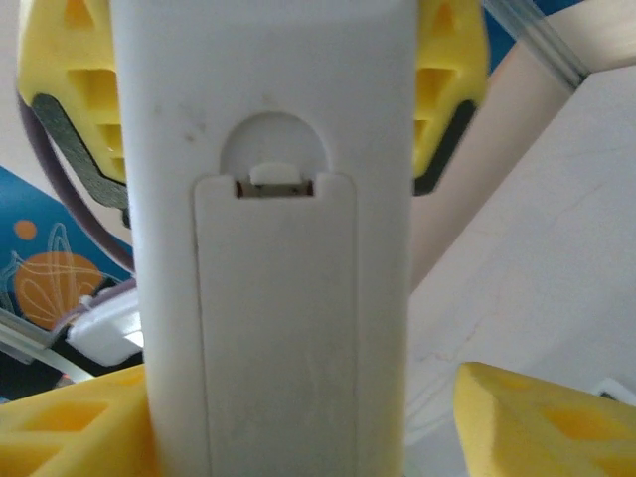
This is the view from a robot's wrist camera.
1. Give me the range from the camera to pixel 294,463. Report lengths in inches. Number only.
2.6
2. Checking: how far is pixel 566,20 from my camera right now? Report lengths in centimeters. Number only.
66.8
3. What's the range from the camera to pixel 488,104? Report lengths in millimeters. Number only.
757
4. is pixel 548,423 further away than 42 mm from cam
Yes.
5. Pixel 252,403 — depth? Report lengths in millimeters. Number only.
64
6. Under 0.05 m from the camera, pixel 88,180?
No.
